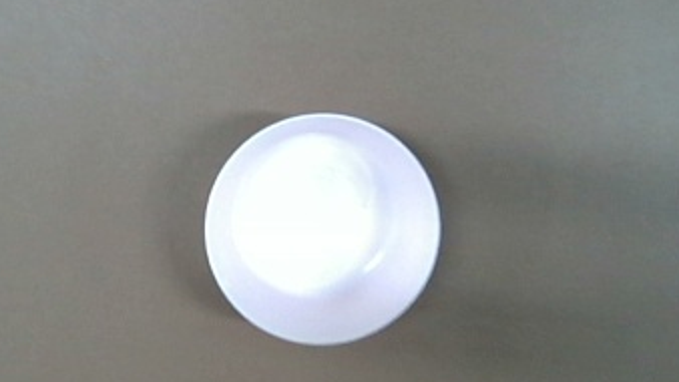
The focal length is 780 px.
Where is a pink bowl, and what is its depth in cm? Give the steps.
Location: (324, 226)
Edges: (203, 230), (440, 230)
Apparent span = 440 - 203 = 237 px
Actual span ≈ 12.8 cm
Distance from the camera = focal length × actual span / apparent span = 780 × 12.8 / 237 = 42.1 cm
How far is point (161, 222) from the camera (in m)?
0.444
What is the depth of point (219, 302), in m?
0.449
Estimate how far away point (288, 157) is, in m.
0.428
